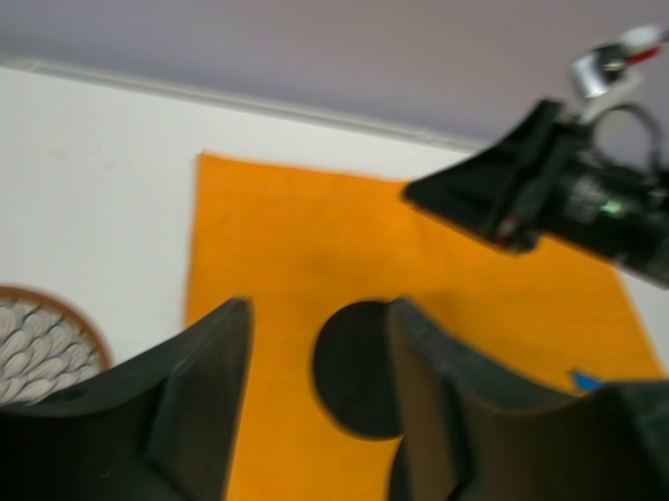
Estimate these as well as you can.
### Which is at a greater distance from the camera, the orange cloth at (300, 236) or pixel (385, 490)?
orange cloth at (300, 236)

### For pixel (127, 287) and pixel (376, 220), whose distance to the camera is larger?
pixel (376, 220)

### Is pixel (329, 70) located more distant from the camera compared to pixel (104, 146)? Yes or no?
yes

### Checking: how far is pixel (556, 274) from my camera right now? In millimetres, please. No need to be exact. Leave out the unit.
616

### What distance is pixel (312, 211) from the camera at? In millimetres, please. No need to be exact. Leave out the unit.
566

